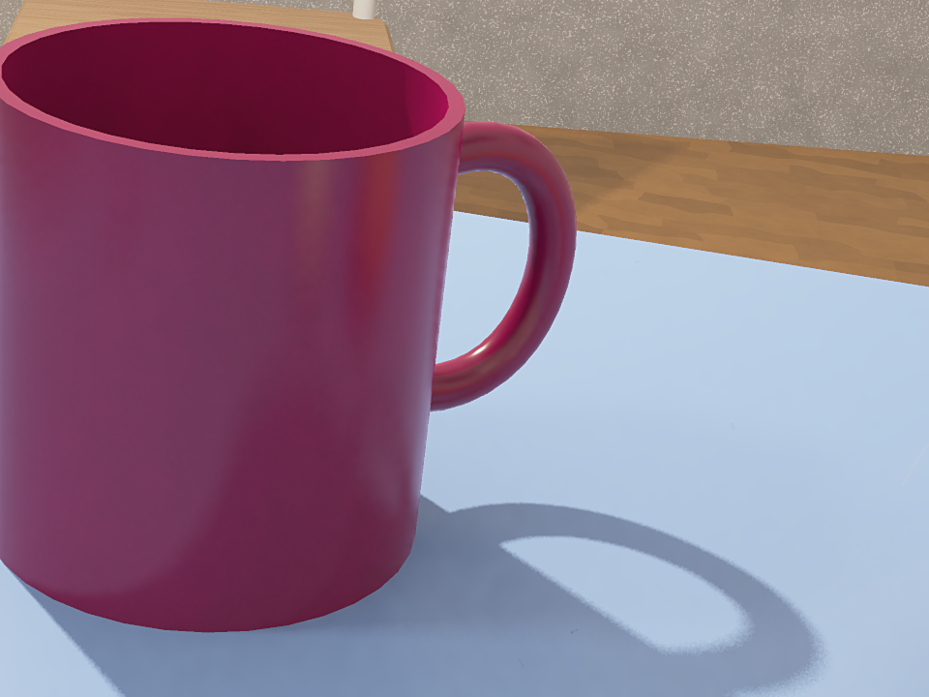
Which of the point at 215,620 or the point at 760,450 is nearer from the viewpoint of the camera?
the point at 215,620

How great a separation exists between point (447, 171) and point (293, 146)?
0.062 meters

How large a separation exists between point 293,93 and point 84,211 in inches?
3.23

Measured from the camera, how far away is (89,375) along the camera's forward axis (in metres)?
0.295

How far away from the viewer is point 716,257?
1.697 ft

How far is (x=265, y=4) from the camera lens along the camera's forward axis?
3.253m

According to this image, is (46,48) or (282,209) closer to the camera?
(282,209)

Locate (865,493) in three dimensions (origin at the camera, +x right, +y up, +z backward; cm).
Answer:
(9.0, -3.2, -39.1)

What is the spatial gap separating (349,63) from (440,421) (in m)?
0.091

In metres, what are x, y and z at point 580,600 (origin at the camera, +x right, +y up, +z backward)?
(0.022, -0.049, -0.337)

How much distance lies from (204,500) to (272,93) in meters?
0.095

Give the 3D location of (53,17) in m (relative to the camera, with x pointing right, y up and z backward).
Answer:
(-0.473, 0.381, -2.013)

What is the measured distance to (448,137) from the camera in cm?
30.3

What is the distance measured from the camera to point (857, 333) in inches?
18.73

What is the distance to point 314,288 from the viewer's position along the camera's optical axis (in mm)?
290

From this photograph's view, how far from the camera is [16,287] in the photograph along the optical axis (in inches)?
11.79

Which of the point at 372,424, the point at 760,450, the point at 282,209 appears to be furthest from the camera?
the point at 760,450

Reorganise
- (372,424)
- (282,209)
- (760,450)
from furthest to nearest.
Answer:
1. (760,450)
2. (372,424)
3. (282,209)

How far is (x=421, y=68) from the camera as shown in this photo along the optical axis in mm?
337

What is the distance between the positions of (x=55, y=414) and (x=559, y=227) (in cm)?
11.3

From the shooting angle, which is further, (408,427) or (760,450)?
(760,450)

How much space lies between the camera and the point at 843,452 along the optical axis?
0.408 metres

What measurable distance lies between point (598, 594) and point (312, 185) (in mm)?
107
